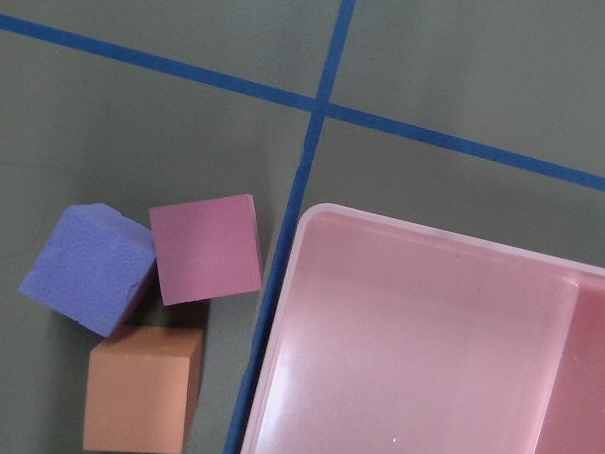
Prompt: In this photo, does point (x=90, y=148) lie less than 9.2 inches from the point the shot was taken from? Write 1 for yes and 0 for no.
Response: 0

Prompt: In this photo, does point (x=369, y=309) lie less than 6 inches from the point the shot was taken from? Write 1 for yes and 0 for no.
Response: 0

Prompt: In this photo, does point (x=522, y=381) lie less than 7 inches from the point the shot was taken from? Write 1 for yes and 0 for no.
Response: 0

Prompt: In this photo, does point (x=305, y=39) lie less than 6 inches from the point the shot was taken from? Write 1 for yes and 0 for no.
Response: 0

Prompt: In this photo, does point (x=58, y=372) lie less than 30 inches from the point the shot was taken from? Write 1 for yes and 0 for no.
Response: 1

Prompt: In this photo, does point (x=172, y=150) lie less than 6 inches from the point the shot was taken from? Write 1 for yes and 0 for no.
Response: 0

